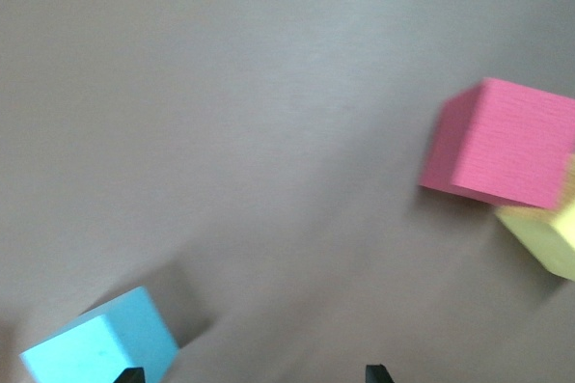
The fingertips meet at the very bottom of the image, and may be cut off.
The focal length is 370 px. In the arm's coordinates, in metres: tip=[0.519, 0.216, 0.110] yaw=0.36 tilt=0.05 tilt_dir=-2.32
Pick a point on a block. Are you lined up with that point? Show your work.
Block: pixel (506, 139)
Spot straight below the gripper: (271, 292)
Offset right in the picture ≈ 0.134 m
Offset up in the picture ≈ 0.103 m
Picture right, in the arm's axes = (cos(yaw), sin(yaw)) = (cos(0.36), sin(0.36)) = (0.936, 0.352)
Picture up, in the arm's axes = (-sin(yaw), cos(yaw)) = (-0.352, 0.936)
Move = offset right · picture right + offset up · picture up = 0.134 · (0.936, 0.352) + 0.103 · (-0.352, 0.936) = (0.089, 0.144) m
Goal = tip + move = (0.519, 0.216) + (0.089, 0.144) = (0.608, 0.360) m
Length of the move = √(0.089² + 0.144²) = 0.169 m
Lined up (within 0.02 m)? 0.169 ≥ 0.02, so no
